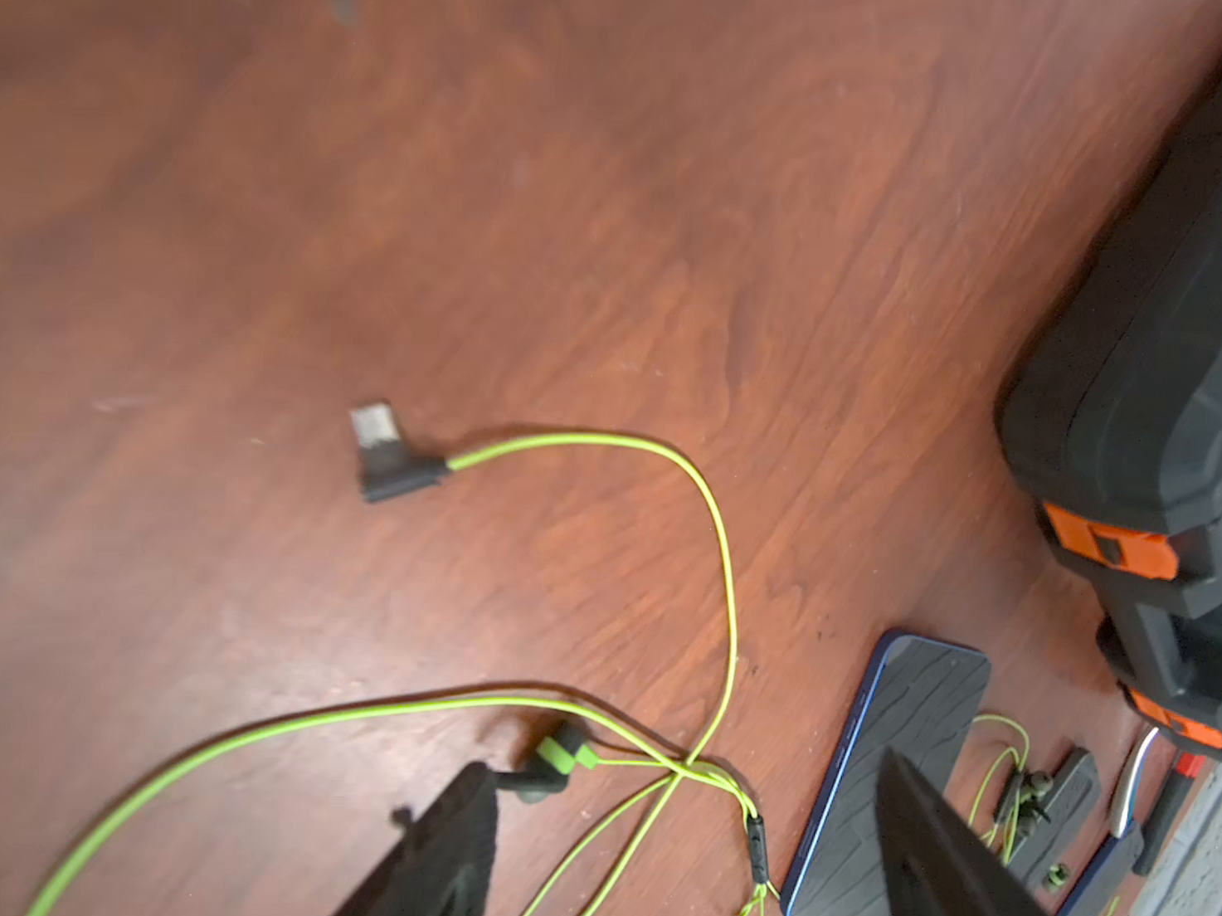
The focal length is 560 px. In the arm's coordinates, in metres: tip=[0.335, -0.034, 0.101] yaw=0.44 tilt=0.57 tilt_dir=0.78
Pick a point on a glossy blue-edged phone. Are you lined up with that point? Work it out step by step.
Glossy blue-edged phone: pixel (927, 680)
Spot straight below the gripper: (541, 563)
Error right in the image ≈ 0.179 m
Error up in the image ≈ -0.101 m
Image right, in the arm's axes = (cos(yaw), sin(yaw)) = (cos(0.44), sin(0.44)) = (0.905, 0.426)
Image up, in the arm's axes = (-sin(yaw), cos(yaw)) = (-0.426, 0.905)
Move = error right * image right + error up * image up = 0.179 * (0.905, 0.426) + (-0.101) * (-0.426, 0.905) = (0.205, -0.015) m
Target = tip + move = (0.335, -0.034) + (0.205, -0.015) = (0.540, -0.049) m
Distance to move = sqrt(0.205^2 + (-0.015)^2) = 0.206 m
Lined up (within 0.02 m)? 0.206 >= 0.02, so no
